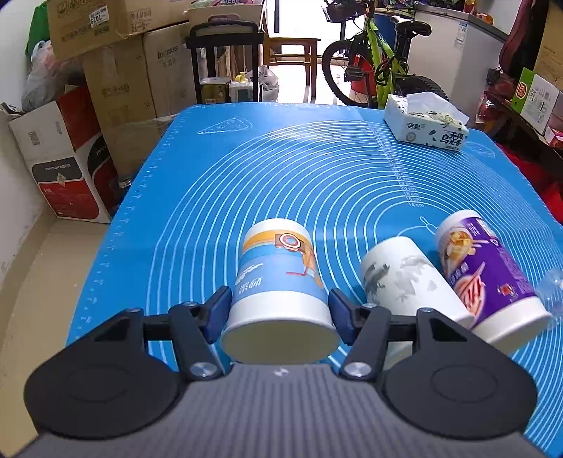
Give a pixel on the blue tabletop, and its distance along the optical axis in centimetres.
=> (317,169), 30.7 centimetres
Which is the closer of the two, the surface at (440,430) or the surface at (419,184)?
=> surface at (440,430)
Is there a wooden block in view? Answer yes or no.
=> No
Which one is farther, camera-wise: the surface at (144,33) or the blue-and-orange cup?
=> surface at (144,33)
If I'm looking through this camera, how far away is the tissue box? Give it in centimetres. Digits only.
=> 34.3
